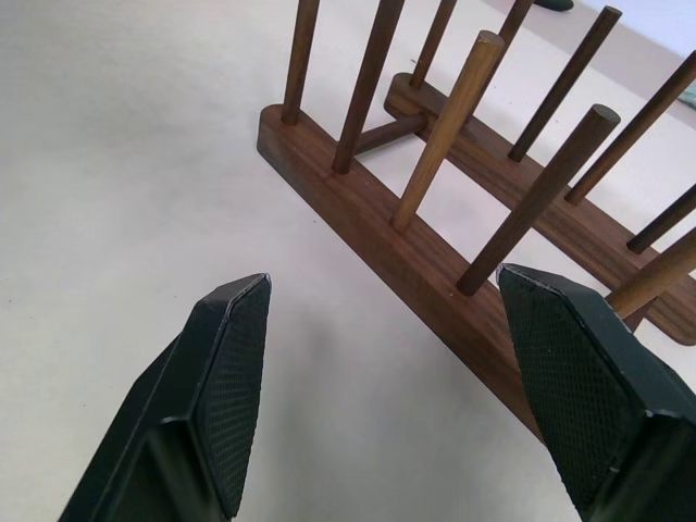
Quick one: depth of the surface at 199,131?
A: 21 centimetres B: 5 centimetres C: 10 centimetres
A
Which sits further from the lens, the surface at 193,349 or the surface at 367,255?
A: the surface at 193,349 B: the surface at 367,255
B
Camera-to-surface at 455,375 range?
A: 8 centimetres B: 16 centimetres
B
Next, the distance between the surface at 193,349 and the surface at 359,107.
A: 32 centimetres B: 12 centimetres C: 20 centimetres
B
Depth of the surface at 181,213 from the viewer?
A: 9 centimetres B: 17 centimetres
B
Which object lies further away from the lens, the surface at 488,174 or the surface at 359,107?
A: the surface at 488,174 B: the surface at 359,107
A
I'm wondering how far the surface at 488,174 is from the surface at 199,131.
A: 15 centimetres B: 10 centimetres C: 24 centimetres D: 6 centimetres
A
